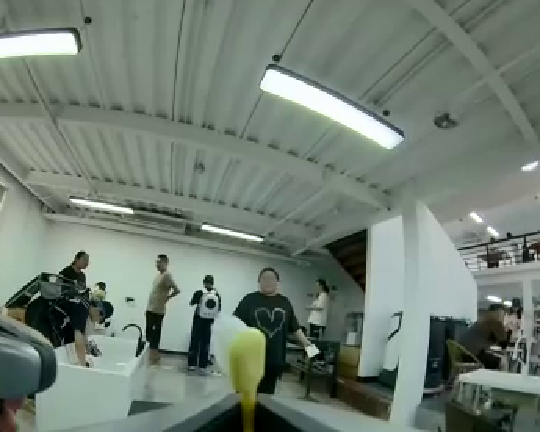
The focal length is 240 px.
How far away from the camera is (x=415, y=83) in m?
1.28

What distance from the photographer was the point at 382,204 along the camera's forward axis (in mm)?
2265

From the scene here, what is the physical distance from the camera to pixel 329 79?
4.702 ft

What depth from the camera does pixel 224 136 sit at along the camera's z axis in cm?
204.9

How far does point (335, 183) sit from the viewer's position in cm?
218.0

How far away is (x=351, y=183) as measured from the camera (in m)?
2.22

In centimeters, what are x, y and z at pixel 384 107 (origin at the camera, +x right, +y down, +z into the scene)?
(73.5, -73.2, 149.2)

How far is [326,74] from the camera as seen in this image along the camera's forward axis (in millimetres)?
1412

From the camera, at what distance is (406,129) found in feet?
5.17

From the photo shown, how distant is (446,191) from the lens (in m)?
1.89
